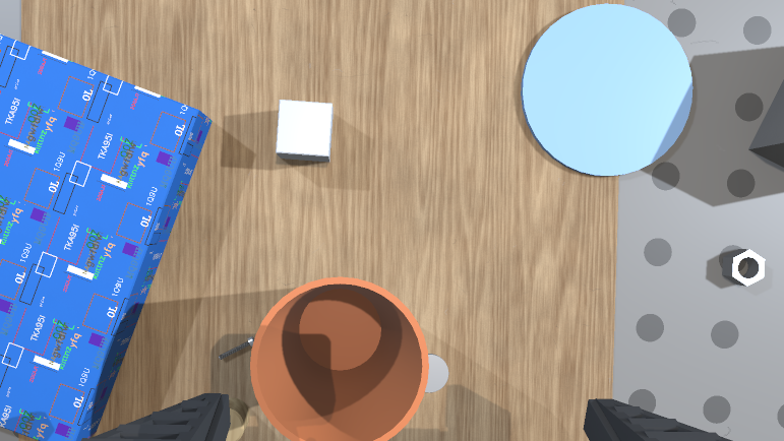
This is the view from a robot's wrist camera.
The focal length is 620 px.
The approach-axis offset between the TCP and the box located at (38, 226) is 0.173 metres.
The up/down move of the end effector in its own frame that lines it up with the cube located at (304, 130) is 0.042 metres up.
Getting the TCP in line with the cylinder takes 0.081 metres to the left and 0.113 metres down.
